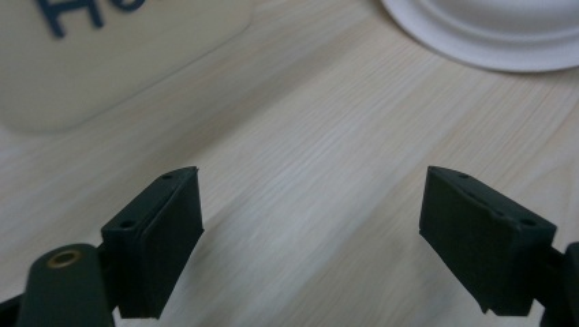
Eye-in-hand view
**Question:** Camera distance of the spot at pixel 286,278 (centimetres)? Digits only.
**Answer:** 11.0

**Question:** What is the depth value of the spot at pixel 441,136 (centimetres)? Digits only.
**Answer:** 14.5

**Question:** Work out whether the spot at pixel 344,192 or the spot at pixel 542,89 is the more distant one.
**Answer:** spot at pixel 542,89

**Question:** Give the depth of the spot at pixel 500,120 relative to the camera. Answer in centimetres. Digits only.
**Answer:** 15.2

